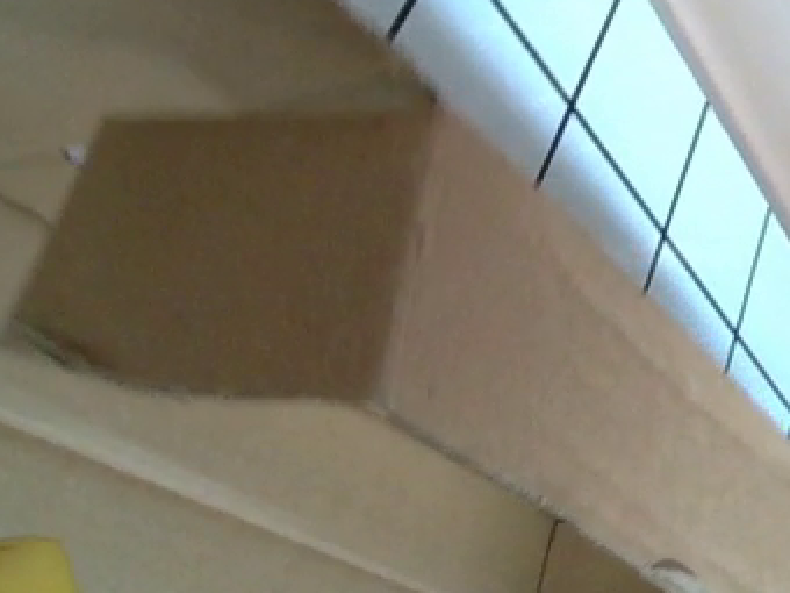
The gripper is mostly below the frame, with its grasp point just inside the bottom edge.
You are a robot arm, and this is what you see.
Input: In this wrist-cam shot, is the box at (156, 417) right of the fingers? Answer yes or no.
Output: No.
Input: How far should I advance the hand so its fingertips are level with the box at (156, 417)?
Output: 14.5 cm.
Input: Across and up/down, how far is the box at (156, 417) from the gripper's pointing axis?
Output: 10.6 cm left and 8.8 cm down.
